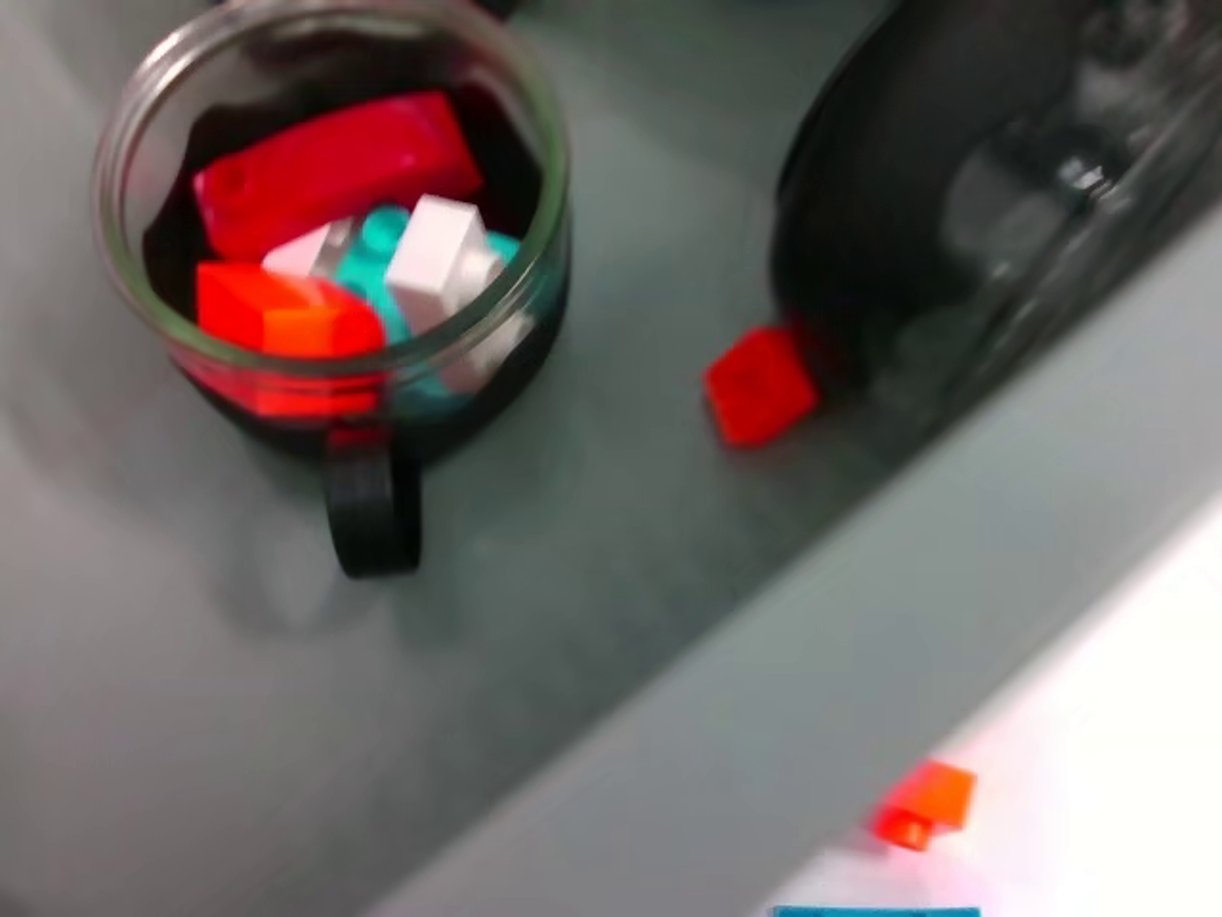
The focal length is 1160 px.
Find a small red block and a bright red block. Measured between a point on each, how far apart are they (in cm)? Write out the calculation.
Small red block: pixel (760, 390), depth ≈ 21.2 cm
Bright red block: pixel (388, 151), depth ≈ 20.8 cm
Difference in the image plane ≈ 7.9 cm
Depth difference = 21.2 − 20.8 = 0.4 cm
Total distance = √(difference in the image plane² + depth difference²) = √(7.9² + 0.4²) = 7.9 cm
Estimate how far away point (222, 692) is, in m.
0.21
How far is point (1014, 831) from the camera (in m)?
0.20
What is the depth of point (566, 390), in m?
0.23
